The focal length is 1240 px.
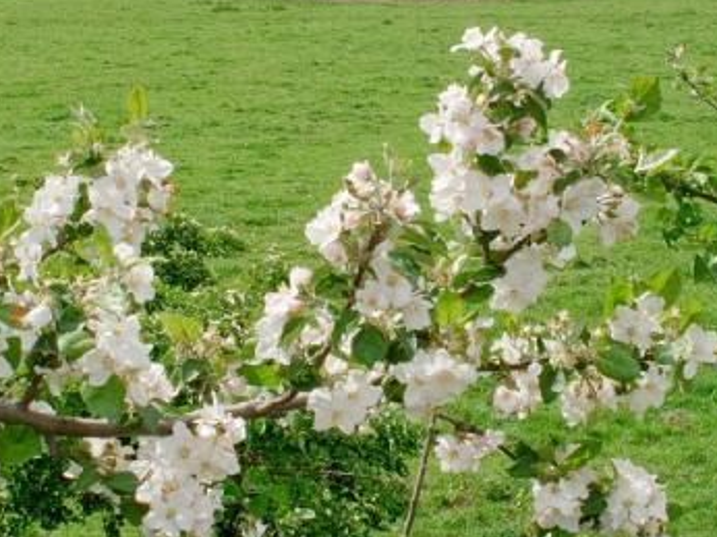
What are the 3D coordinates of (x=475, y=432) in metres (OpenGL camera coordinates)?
(0.21, -0.29, -2.21)

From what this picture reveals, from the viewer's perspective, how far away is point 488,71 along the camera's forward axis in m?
1.88

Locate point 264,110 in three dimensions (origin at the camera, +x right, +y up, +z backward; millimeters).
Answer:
(-1352, 2258, -17699)

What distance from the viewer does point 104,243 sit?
2.03 m

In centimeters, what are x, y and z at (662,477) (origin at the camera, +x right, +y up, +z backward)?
(162, -112, -674)

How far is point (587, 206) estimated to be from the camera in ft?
6.15

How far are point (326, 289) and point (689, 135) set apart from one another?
1420 centimetres

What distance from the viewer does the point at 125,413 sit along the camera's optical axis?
2104 mm

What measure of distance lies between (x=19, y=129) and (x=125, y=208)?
14.8m

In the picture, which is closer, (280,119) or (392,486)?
(392,486)

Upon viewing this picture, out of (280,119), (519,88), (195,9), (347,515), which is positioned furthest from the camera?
(195,9)

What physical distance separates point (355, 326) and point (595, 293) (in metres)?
7.88

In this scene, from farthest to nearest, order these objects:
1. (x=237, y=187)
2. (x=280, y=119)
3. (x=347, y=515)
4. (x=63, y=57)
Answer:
(x=63, y=57) > (x=280, y=119) > (x=237, y=187) > (x=347, y=515)

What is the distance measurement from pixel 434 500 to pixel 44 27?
23.5m

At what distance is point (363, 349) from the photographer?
188 cm

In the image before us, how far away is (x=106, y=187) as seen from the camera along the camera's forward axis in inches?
80.7

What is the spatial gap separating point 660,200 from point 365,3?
32217 mm

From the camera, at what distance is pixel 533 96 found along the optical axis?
184 centimetres

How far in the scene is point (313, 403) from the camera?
2019mm

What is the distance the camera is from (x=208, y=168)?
14.2 metres

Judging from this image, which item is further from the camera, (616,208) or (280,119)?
(280,119)

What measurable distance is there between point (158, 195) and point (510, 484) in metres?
4.92

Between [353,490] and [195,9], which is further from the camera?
[195,9]
